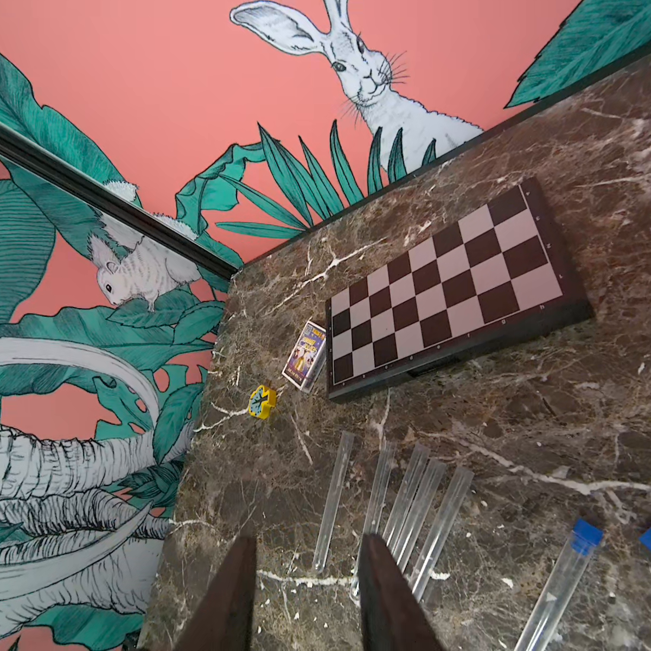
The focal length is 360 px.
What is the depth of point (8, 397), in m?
0.603
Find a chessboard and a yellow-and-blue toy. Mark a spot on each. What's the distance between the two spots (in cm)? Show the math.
Chessboard: at (482, 288), depth ~ 35.8 cm
Yellow-and-blue toy: at (262, 399), depth ~ 59.1 cm
Offset in the image plane ~ 28.1 cm
Depth offset = 59.1 - 35.8 = 23.3 cm
Straight-line distance = sqrt(offset in the image plane**2 + depth offset**2) = sqrt(28.1**2 + 23.3**2) = 36.5 cm
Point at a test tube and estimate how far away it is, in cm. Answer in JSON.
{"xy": [576, 554], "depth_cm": 26.3}
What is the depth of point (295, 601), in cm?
42.9
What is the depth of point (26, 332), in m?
0.632
